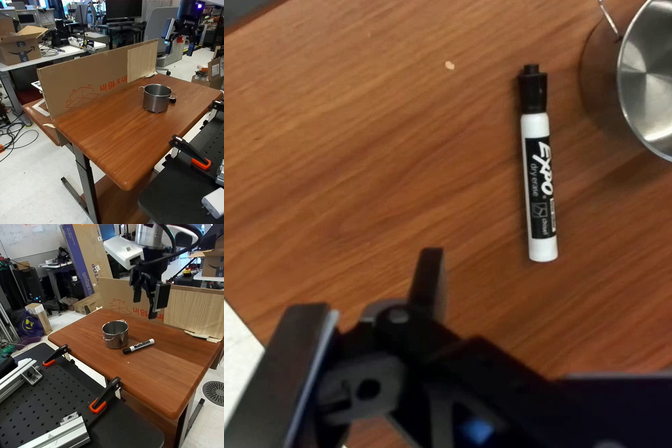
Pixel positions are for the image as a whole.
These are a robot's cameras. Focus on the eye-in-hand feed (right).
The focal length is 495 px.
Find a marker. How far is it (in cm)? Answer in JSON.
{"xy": [539, 171], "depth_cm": 29.6}
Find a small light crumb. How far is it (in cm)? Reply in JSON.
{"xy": [449, 65], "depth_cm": 28.9}
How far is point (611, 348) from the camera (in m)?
0.35
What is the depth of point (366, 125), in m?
0.29
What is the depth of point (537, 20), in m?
0.29
